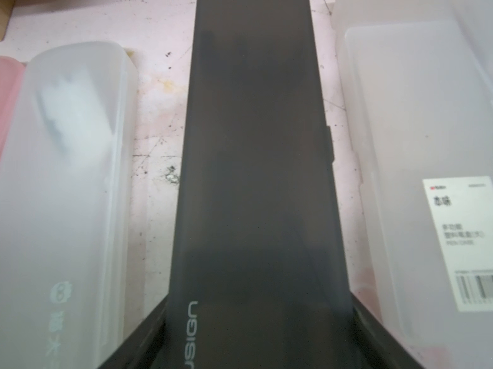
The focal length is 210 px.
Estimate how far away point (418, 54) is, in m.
0.135
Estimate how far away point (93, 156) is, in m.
0.135
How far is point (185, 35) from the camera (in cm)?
17.8
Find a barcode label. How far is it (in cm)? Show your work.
Pixel: (484, 288)
Opposite edges: (491, 273), (491, 303)
Apparent span = 303 - 273 = 30 px
Actual span ~ 1.4 cm
Depth = focal length * actual span / apparent span = 210 * 1.4 / 30 = 9.8 cm
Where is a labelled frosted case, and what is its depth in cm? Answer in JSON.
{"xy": [68, 130], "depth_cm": 13.9}
